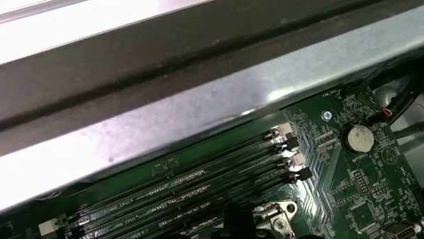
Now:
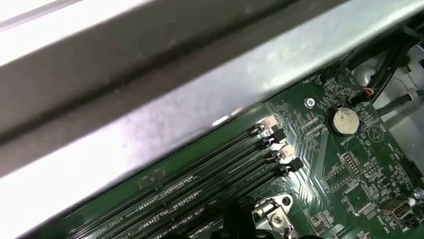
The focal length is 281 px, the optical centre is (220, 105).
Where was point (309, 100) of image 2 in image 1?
[326, 113]
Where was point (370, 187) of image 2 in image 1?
[376, 207]
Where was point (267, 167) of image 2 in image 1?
[276, 173]
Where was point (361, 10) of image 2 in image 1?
[384, 33]
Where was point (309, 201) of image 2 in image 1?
[313, 212]
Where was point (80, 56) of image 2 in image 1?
[140, 43]
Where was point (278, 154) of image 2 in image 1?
[288, 161]
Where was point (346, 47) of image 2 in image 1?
[366, 64]
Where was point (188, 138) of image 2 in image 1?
[219, 122]
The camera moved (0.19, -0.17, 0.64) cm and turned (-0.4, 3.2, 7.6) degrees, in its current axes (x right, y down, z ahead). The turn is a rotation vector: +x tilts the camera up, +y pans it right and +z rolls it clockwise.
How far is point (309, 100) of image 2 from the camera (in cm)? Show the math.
Same point in image 1: (326, 113)
Lens distortion: small
With the camera's turn undone = (326, 113) rotated by (0.4, -3.2, -7.6) degrees = (308, 98)
Disparity in y = 98 - 100 = -2 px, too small to triangulate
Depth ~ 20.3 cm
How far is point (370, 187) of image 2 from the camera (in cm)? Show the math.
Same point in image 1: (376, 207)
Lens distortion: small
With the camera's turn undone = (376, 207) rotated by (0.4, -3.2, -7.6) degrees = (367, 182)
Disparity in y = 182 - 187 = -5 px, too small to triangulate
Depth ~ 19.5 cm
